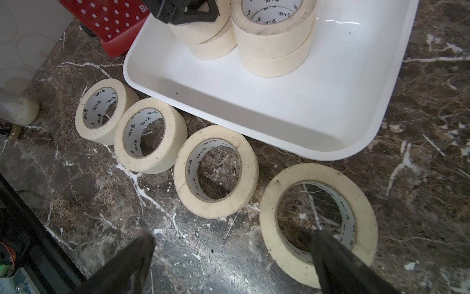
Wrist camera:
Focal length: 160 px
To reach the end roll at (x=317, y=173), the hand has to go right.
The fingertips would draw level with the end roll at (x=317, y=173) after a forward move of 0.093 metres.
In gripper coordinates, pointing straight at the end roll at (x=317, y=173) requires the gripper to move down.
